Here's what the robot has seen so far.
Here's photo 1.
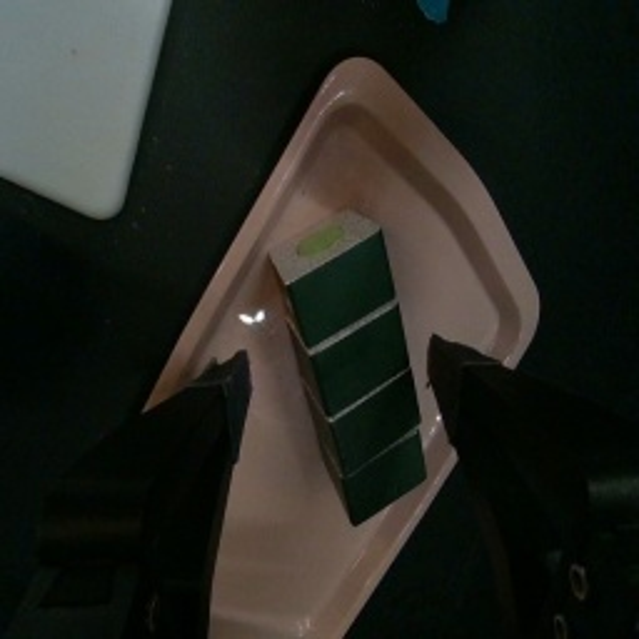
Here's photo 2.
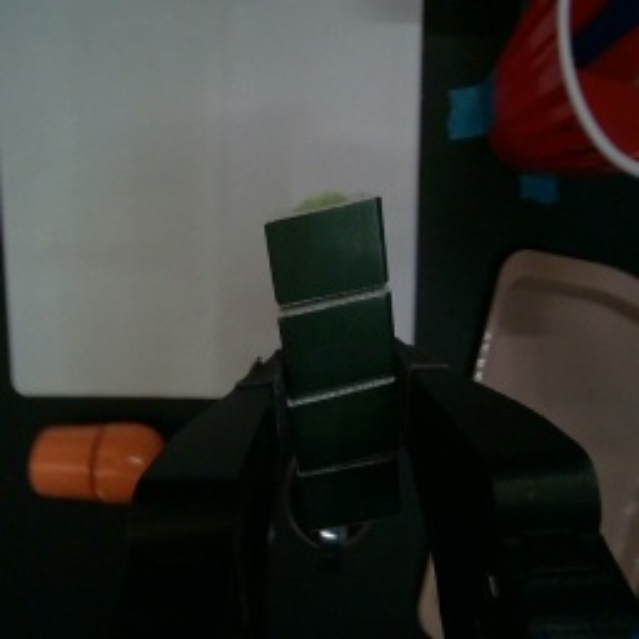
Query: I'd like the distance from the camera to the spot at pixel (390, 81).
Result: Approximately 10.0 in.
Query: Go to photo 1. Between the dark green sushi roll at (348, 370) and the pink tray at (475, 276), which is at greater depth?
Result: The pink tray sits farther back.
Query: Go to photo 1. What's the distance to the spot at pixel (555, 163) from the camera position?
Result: It's roughly 7.9 in from the lens.
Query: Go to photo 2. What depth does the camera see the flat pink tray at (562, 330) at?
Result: Around 10.7 in.
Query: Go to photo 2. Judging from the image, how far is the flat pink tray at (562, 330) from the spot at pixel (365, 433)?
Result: approx 8.4 in
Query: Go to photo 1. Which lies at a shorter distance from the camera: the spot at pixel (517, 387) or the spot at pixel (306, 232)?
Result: The closer one is the spot at pixel (517, 387).
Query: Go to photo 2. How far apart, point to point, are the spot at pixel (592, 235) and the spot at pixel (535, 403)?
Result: The distance is about 3.8 in.
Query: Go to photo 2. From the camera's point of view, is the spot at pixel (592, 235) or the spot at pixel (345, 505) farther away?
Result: The spot at pixel (592, 235) is further away.
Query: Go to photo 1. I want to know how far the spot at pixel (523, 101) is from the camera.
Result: Estimated at 7.2 in.
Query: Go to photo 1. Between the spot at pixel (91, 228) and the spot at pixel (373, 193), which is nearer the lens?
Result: The spot at pixel (91, 228) is closer.
